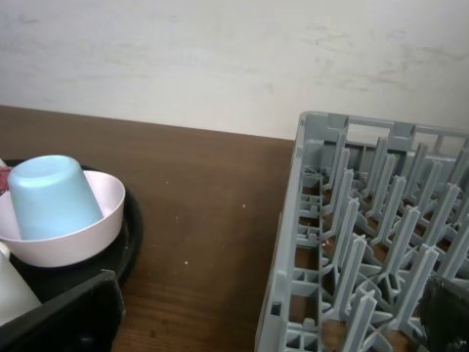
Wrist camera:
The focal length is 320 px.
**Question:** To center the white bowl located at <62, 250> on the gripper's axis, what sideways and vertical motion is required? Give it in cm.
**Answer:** left: 18.9 cm / down: 10.9 cm

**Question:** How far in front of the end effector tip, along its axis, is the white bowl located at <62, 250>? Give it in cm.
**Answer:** 15.6 cm

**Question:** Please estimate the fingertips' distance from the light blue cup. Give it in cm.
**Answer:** 27.2 cm

